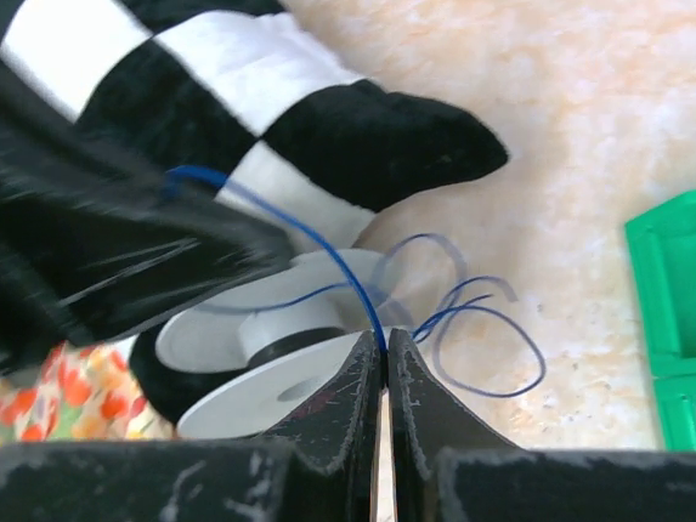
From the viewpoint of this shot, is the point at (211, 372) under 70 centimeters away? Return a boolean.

True

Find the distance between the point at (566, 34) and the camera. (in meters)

0.481 meters.

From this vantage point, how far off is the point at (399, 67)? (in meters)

0.564 meters.

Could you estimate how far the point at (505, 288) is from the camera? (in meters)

0.458 meters.

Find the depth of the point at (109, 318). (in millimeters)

200 millimeters.

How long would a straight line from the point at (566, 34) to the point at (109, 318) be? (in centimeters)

47.1 centimeters.

